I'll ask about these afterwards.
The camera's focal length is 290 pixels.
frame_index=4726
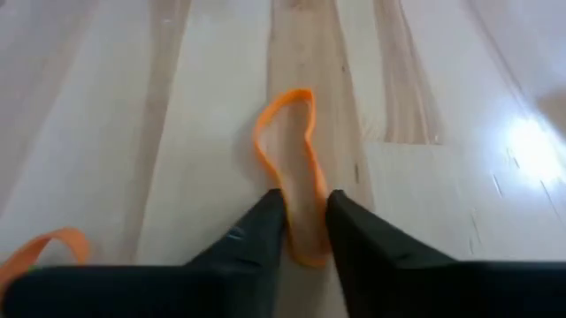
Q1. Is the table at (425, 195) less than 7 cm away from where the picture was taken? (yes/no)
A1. no

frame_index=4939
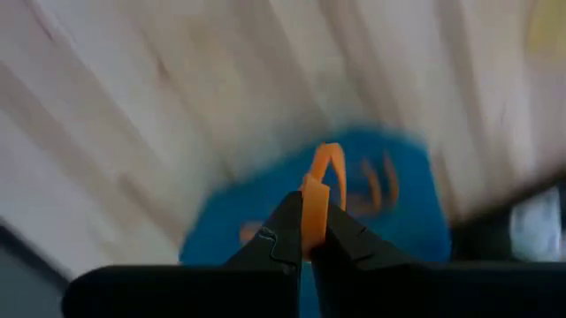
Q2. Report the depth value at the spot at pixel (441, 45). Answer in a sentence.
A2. I'd estimate 23.0 cm.

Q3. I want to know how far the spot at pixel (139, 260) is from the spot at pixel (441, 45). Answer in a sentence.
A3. It comes to 32.7 cm.

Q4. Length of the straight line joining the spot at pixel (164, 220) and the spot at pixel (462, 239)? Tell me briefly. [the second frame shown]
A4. Somewhere around 30.1 cm.

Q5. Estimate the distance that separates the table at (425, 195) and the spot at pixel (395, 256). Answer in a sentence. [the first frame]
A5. That's roughly 4.8 cm.

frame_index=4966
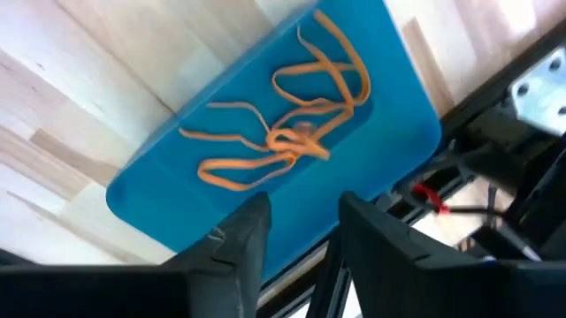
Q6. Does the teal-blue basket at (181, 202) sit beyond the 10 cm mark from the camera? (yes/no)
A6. yes

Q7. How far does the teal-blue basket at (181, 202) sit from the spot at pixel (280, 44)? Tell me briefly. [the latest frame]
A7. About 14.9 cm, straight-line.

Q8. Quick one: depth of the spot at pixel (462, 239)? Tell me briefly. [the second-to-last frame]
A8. Close to 30.4 cm.

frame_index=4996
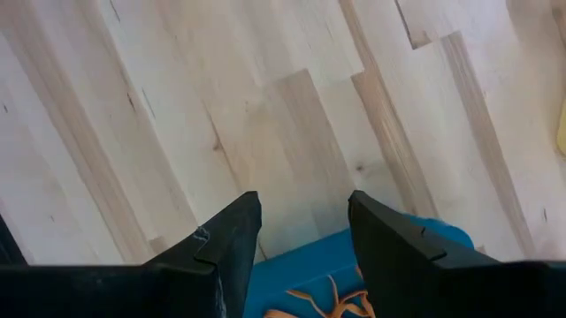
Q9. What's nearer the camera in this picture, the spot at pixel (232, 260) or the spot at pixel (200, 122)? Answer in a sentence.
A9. The spot at pixel (232, 260) is closest.

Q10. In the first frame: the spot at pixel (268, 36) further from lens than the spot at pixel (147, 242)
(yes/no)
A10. yes

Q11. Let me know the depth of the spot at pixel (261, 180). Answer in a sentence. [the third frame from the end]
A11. It's roughly 25.3 cm from the lens.

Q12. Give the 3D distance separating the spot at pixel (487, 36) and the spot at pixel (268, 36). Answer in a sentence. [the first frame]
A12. The distance is about 11.4 cm.

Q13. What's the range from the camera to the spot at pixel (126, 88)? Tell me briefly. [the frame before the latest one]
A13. Approximately 19.8 cm.

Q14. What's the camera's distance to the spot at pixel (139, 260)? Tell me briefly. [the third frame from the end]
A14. Roughly 27.2 cm.

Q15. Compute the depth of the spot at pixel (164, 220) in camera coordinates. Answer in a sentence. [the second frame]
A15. That's 25.9 cm.

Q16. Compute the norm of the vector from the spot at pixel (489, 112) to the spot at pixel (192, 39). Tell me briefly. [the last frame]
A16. About 25.8 cm.

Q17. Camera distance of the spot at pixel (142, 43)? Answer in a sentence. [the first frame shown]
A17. The camera is 11.5 cm from the spot at pixel (142, 43).

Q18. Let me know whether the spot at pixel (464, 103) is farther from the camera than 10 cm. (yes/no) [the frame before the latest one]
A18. yes

